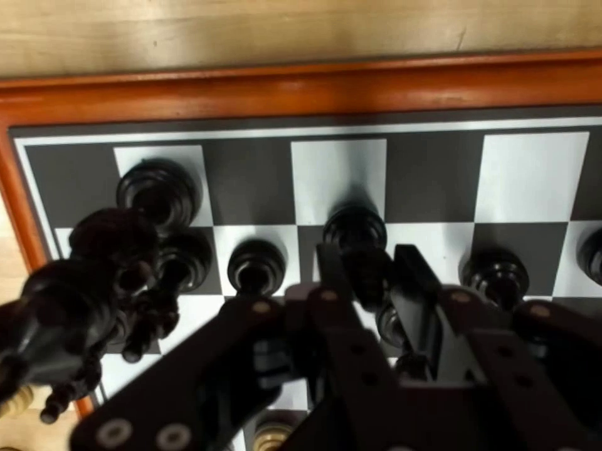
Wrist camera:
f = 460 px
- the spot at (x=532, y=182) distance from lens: 7.7 in.
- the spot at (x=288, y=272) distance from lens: 8.7 in.
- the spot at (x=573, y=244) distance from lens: 8.1 in.
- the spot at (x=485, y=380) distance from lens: 3.7 in.
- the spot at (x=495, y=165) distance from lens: 7.6 in.
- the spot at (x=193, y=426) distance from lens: 3.4 in.
